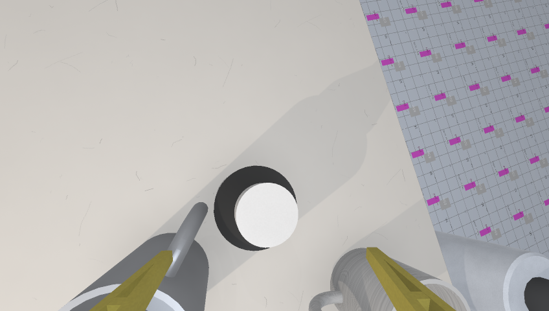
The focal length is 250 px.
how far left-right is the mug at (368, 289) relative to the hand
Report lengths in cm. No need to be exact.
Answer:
7cm right
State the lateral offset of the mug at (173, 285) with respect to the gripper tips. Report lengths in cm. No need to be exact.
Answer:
5cm left
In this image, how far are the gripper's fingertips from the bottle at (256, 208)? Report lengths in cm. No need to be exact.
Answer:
approx. 3cm
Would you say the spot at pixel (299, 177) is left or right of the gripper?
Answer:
right
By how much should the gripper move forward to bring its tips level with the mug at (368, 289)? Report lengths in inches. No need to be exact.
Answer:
approx. 3in
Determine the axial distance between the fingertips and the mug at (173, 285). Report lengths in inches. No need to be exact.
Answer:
approx. 1in
